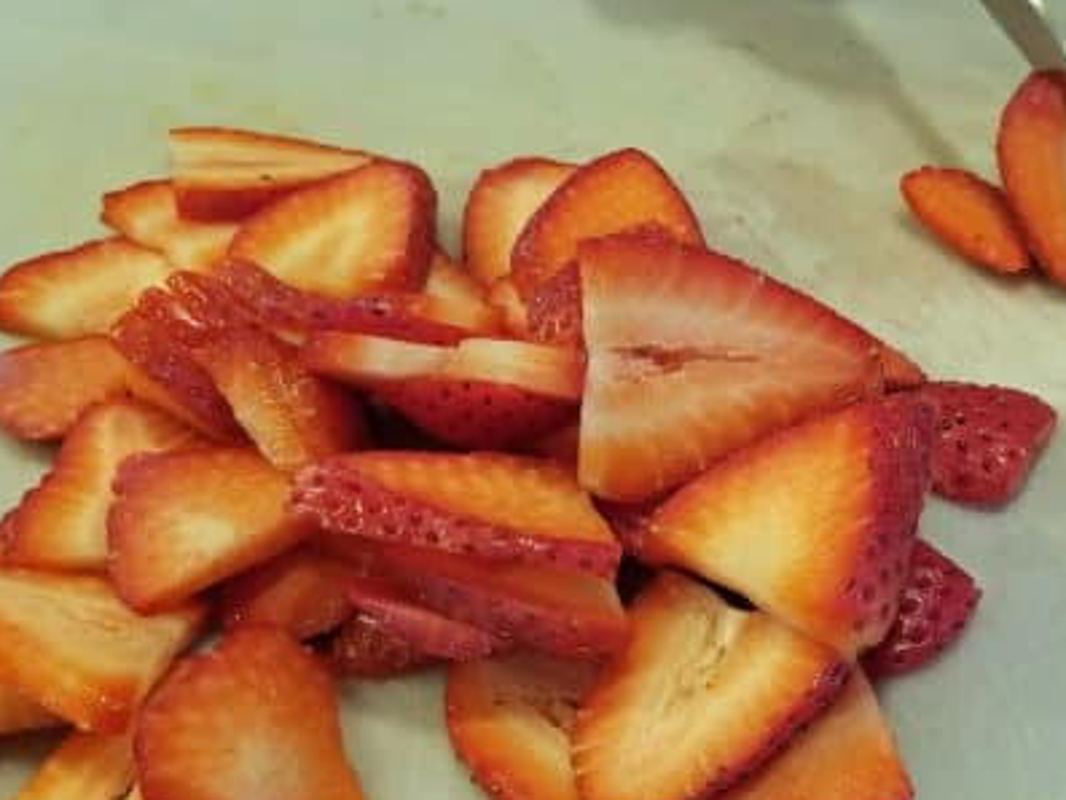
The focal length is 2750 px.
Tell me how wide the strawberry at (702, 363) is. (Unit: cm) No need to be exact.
Around 3 cm across.
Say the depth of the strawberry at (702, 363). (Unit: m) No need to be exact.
I'd estimate 0.37 m.
